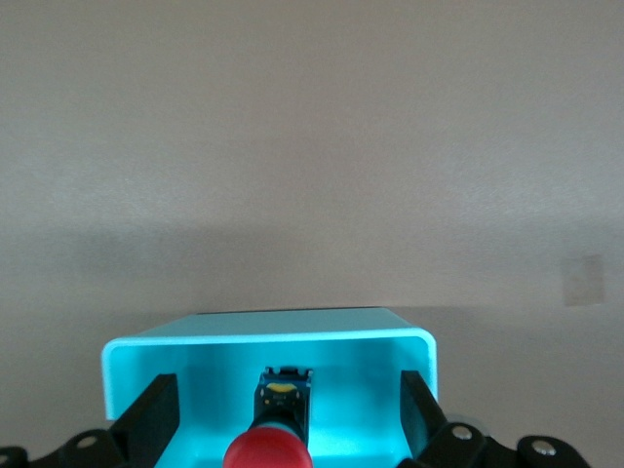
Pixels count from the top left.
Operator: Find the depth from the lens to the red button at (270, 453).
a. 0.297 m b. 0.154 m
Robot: b
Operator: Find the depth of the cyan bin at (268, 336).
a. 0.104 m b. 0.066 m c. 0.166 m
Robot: c
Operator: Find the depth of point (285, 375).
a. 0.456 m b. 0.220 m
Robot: b
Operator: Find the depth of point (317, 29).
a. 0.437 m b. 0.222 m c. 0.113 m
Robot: b
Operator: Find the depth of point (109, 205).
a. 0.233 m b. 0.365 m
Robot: a
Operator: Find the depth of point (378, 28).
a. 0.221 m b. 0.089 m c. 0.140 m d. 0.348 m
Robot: a
